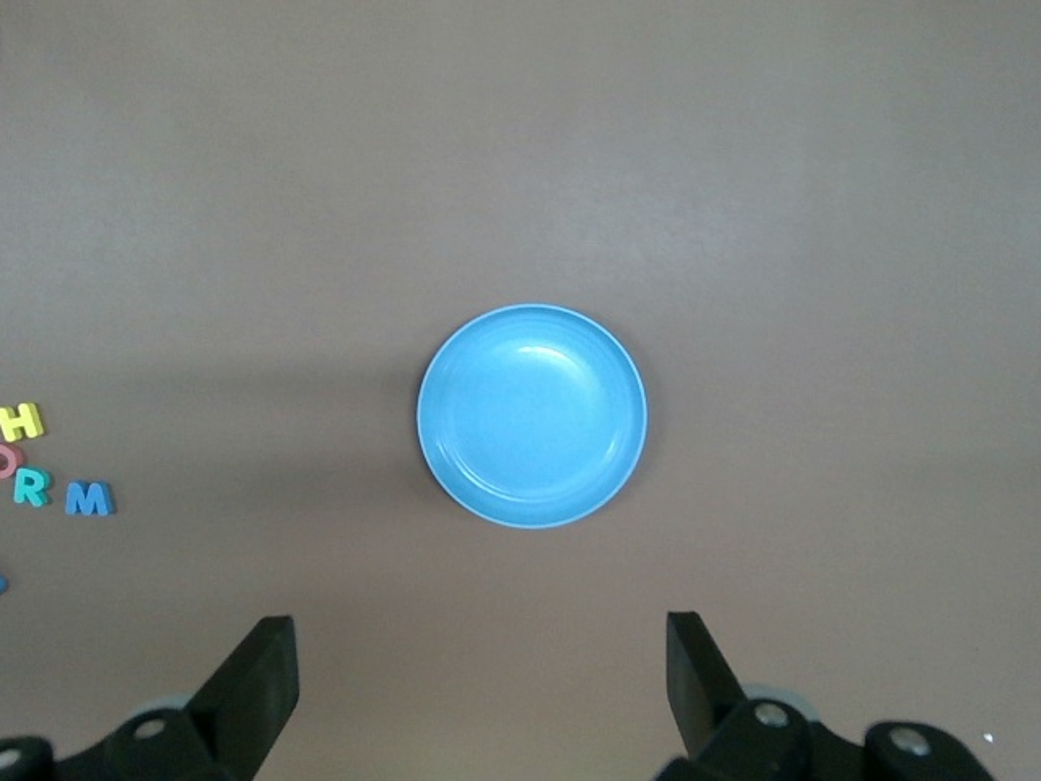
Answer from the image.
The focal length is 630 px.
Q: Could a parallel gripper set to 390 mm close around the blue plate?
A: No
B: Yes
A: B
